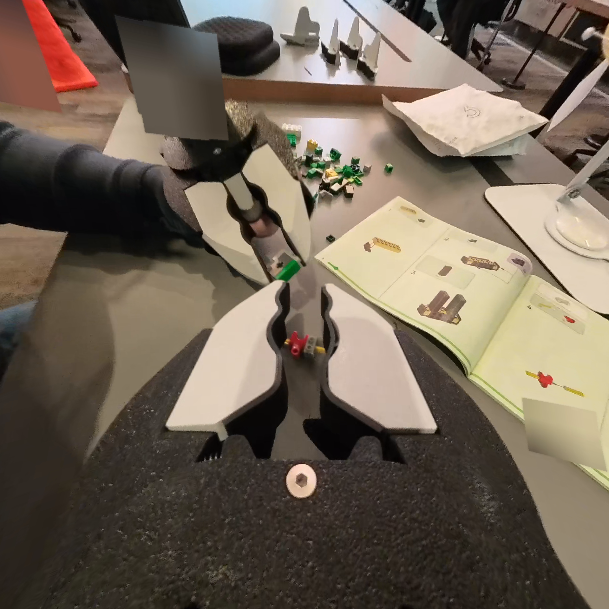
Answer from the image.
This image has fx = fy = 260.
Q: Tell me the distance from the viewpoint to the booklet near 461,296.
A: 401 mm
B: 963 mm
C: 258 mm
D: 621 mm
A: C: 258 mm
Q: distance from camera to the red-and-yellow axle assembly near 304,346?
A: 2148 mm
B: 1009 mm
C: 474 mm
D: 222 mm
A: D: 222 mm
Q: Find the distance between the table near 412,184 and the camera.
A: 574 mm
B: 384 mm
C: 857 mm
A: B: 384 mm
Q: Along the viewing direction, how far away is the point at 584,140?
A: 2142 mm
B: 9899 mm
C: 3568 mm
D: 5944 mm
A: A: 2142 mm
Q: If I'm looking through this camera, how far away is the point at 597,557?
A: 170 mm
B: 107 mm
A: A: 170 mm
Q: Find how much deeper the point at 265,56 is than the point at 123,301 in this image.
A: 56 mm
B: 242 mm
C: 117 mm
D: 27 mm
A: B: 242 mm
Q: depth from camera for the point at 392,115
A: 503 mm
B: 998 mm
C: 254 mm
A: A: 503 mm
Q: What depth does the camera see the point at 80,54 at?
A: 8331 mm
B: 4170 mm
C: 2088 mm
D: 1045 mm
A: C: 2088 mm
